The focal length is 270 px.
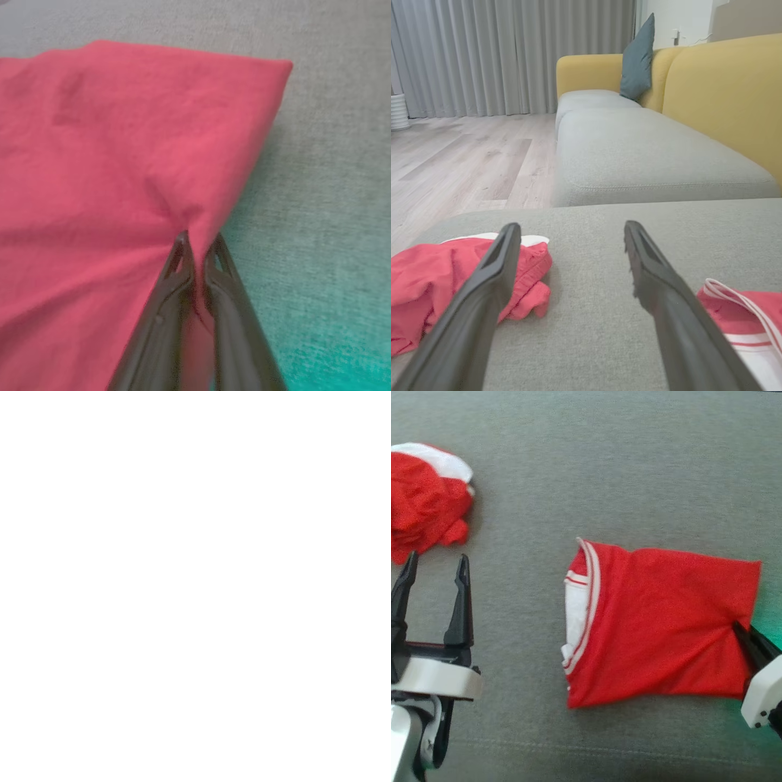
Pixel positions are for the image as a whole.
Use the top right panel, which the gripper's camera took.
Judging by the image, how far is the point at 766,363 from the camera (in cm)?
17.8

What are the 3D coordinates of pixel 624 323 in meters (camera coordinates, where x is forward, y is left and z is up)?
(0.240, -0.035, -0.118)

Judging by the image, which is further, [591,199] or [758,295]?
[591,199]

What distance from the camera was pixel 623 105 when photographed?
5.469 ft

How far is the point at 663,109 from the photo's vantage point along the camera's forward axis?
158.9cm

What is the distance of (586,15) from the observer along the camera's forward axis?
10.688 ft

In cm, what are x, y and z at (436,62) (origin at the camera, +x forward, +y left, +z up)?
(328.7, 191.2, 169.8)

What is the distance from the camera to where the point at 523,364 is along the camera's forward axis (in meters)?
0.208

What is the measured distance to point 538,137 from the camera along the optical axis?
7.948ft

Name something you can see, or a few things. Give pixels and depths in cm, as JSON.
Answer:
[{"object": "teal cushion", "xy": [637, 60], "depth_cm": 177.4}]

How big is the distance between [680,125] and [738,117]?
275 mm

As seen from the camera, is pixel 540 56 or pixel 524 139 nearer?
pixel 524 139

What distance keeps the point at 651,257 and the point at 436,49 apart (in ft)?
13.478

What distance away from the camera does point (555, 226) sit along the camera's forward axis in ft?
1.310

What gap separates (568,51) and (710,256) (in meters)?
3.636

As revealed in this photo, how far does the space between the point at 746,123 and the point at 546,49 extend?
3.150m

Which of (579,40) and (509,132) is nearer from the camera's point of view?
(509,132)

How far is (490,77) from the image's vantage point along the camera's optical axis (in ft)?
11.194
